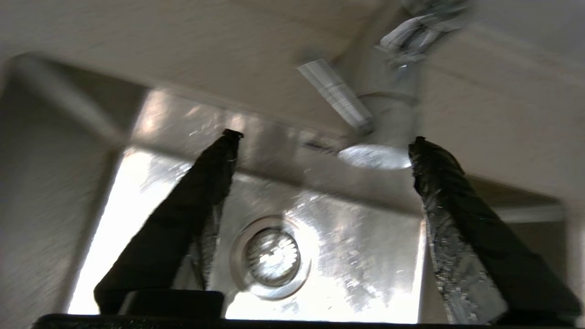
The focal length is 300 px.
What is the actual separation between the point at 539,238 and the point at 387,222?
0.580 ft

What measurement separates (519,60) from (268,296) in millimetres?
359

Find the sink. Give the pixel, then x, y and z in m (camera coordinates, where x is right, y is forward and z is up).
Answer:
(356,246), at (0.089, 0.420, -0.108)

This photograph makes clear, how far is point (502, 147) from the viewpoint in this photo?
0.259m

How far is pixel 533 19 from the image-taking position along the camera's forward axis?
0.653 ft

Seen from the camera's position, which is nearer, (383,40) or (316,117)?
(383,40)

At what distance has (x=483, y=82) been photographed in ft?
0.833

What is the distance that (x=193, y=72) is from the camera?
0.724 feet

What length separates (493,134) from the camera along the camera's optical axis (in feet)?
0.849

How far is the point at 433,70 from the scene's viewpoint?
0.253 m

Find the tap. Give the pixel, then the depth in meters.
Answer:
(393, 110), 0.158 meters

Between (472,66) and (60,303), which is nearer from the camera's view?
(472,66)

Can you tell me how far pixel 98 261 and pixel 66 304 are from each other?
5.3cm

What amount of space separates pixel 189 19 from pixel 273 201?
24.8 centimetres

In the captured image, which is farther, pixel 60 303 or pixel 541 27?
pixel 60 303

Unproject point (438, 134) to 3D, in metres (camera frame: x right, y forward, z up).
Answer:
(0.120, 0.249, 0.029)

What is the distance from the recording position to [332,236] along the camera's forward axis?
16.38 inches

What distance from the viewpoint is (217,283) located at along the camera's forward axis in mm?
384

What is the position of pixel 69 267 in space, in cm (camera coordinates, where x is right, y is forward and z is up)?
(-25.8, 34.5, -11.4)
